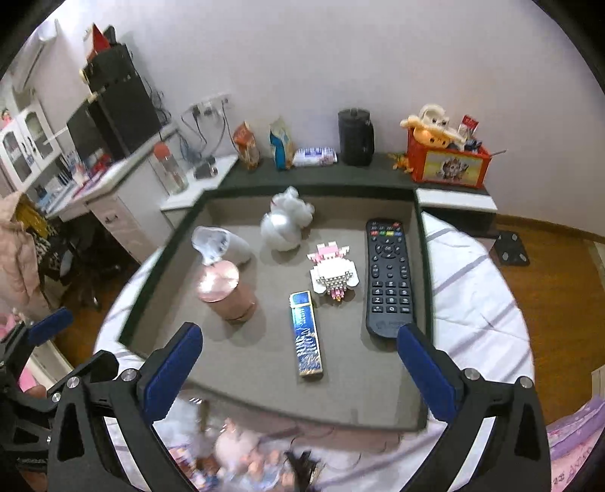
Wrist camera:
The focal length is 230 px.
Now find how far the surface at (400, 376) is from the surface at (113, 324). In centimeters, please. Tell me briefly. The Euclidean distance from the surface at (113, 324) to the surface at (400, 376) measures 37.4 cm.
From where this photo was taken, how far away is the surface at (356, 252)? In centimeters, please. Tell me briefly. From the viewpoint of this photo, the surface at (356, 252) is 25.8 cm away.
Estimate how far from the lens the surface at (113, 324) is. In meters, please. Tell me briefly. Relative to the camera, the surface at (113, 324) sits at a depth of 0.258 m.
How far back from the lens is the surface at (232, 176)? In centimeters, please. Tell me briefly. Seen from the camera, the surface at (232, 176) lies at a depth of 103.9 cm.
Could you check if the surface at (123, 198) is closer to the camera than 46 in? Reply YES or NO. YES
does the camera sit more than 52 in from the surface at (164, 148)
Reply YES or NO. NO
